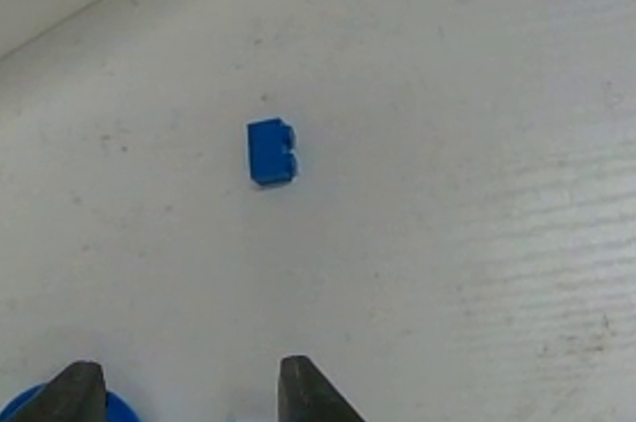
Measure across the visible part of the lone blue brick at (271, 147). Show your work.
True size ≈ 1.8 cm
Edge pixels: (270, 120), (274, 186)
Apparent size = √((274 - 270)² + (186 - 120)²) = 66 px
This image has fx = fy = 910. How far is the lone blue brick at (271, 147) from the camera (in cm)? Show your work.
Depth = focal length · true size / apparent size = 910 · 1.8 / 66 = 24.8 cm
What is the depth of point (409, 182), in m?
0.234
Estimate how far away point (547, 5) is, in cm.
22.9
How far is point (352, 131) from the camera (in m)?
0.243
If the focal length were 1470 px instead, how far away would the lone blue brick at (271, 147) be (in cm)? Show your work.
Depth = focal length · true size / apparent size = 1470 · 1.8 / 66 = 40.1 cm
